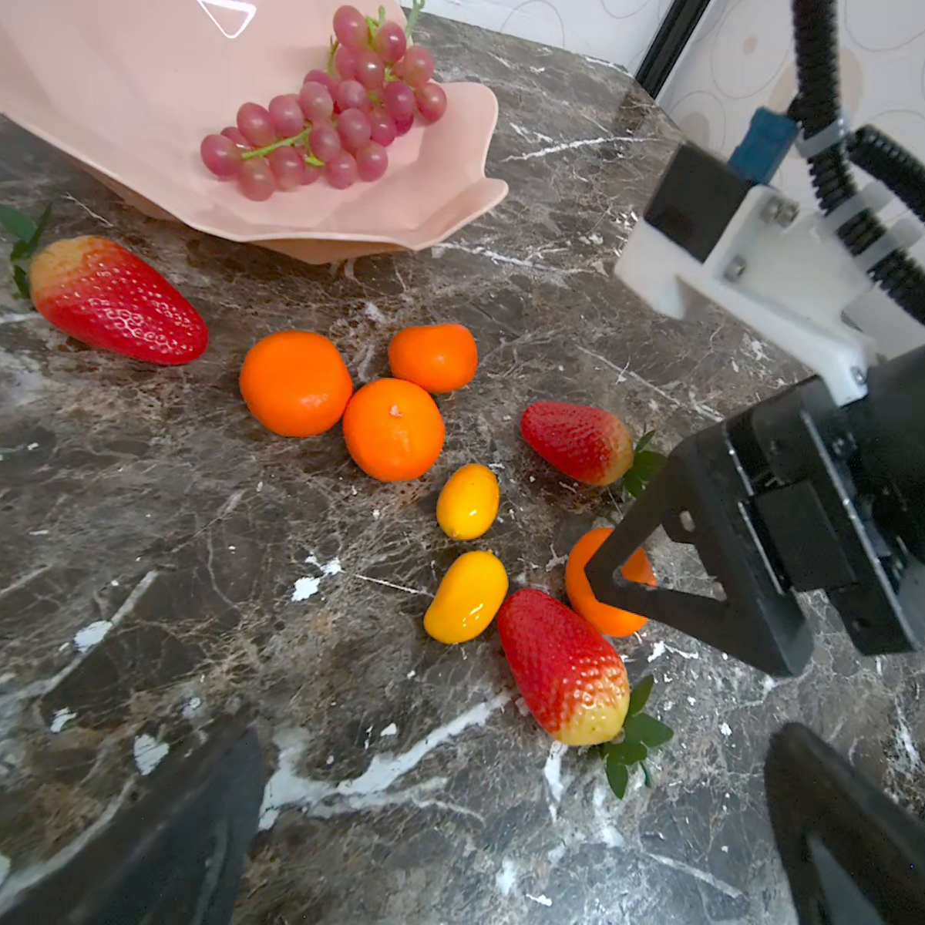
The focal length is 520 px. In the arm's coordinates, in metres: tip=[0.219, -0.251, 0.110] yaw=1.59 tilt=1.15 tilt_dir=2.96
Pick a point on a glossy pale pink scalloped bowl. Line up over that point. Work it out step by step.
Glossy pale pink scalloped bowl: pixel (119, 79)
Where the gripper would land: (377, 814)
Error right in the image ≈ -0.179 m
Error up in the image ≈ 0.291 m
Image right, in the arm's axes = (cos(yaw), sin(yaw)) = (cos(1.59), sin(1.59)) = (-0.019, 1.000)
Image up, in the arm's axes = (-sin(yaw), cos(yaw)) = (-1.000, -0.019)
Move = error right · image right + error up · image up = -0.179 · (-0.019, 1.000) + 0.291 · (-1.000, -0.019) = (-0.288, -0.185) m
New position = tip + move = (0.219, -0.251) + (-0.288, -0.185) = (-0.069, -0.436) m
Length of the move = √((-0.288)² + (-0.185)²) = 0.342 m
Lined up before the move (within 0.02 m)? 0.342 ≥ 0.02, so no
